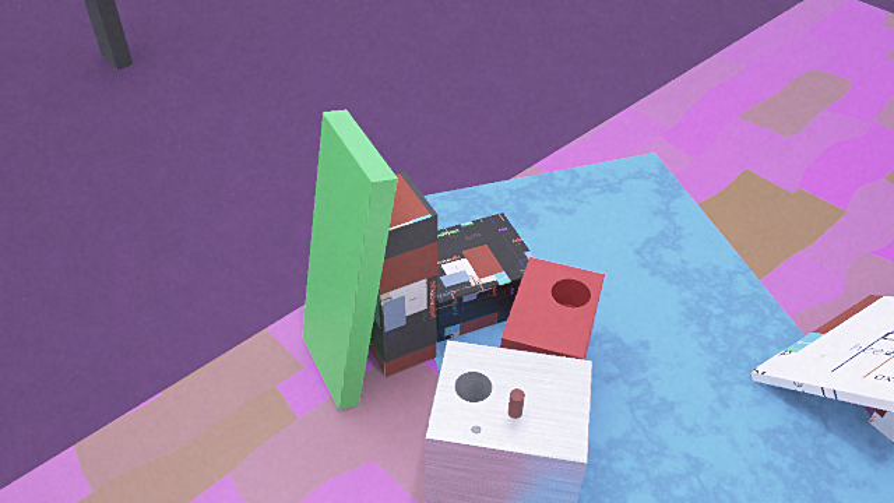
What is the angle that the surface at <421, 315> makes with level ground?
90°

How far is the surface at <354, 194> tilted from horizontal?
80°

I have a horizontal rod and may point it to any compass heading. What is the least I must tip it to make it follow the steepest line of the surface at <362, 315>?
90°

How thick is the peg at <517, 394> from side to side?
0.008 m

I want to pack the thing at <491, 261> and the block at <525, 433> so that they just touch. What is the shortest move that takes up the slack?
0.063 m

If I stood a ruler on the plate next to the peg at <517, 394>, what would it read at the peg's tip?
0.017 m

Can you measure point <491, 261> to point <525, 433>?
0.172 m

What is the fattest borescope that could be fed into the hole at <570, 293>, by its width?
0.026 m

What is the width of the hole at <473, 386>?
0.022 m

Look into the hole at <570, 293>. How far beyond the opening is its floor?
0.025 m

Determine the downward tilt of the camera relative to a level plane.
44°

